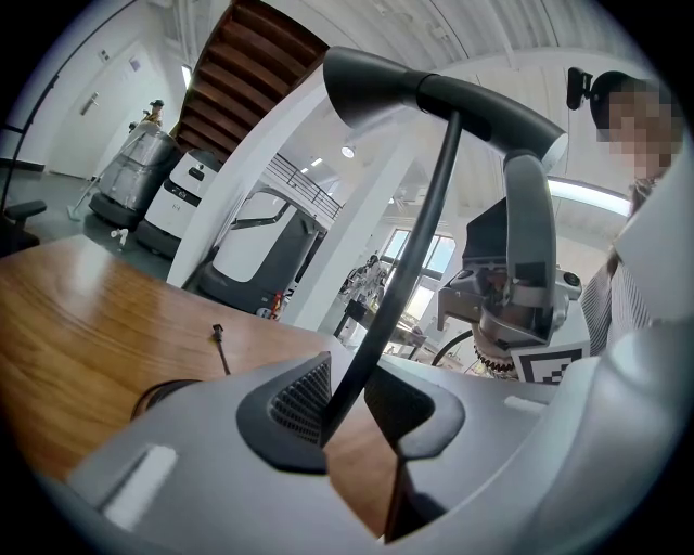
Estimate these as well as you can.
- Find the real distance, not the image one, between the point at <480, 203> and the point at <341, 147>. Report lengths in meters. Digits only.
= 5.46
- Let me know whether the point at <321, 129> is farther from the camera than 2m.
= Yes
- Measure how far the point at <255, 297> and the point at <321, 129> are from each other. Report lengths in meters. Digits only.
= 6.05
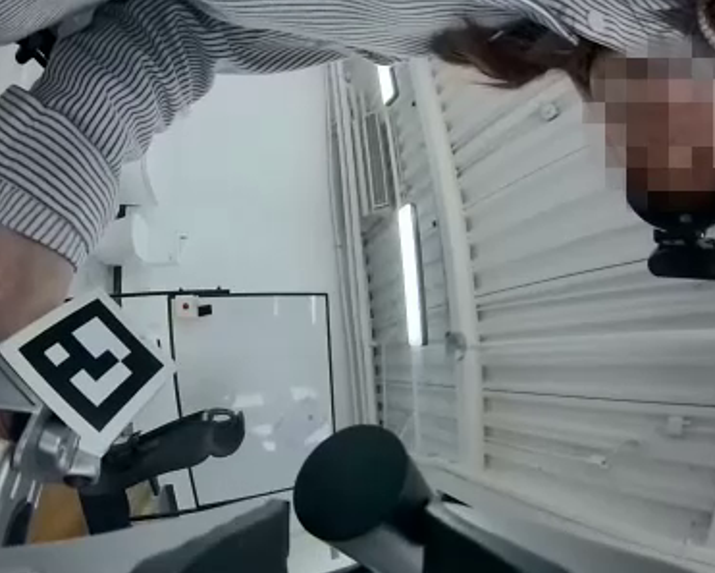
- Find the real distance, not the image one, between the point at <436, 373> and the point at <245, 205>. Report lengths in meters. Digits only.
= 2.76
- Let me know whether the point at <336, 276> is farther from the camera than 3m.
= Yes
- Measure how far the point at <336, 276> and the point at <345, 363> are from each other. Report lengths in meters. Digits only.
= 1.07
